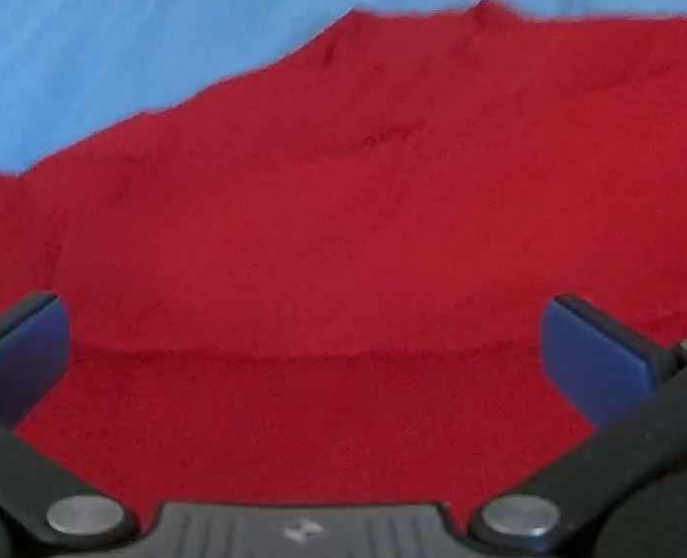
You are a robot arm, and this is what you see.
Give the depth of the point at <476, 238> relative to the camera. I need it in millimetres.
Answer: About 325 millimetres.
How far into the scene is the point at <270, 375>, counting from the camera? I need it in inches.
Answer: The camera is 11.8 inches from the point at <270, 375>.
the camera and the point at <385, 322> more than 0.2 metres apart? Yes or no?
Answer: Yes
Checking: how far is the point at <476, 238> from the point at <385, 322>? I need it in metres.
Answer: It comes to 0.057 metres.
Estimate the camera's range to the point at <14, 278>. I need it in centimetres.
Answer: Looks like 34.6 centimetres.
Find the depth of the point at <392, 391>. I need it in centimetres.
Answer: That's 28.9 centimetres.
